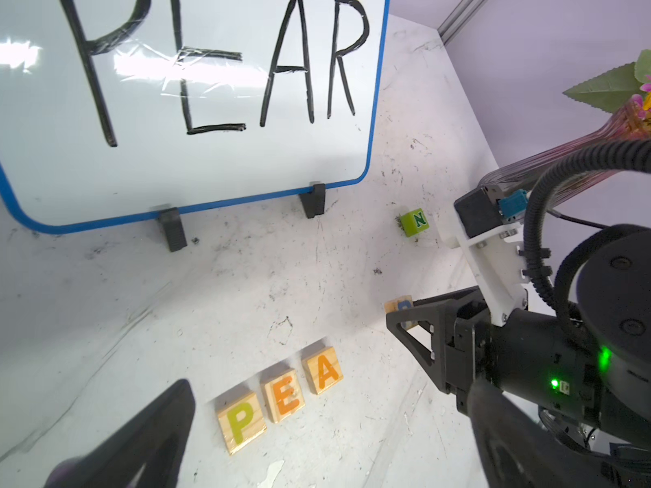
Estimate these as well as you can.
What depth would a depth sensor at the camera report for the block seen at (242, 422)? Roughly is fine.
~0.21 m

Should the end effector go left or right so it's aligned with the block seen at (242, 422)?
left

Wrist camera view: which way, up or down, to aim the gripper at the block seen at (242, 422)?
down

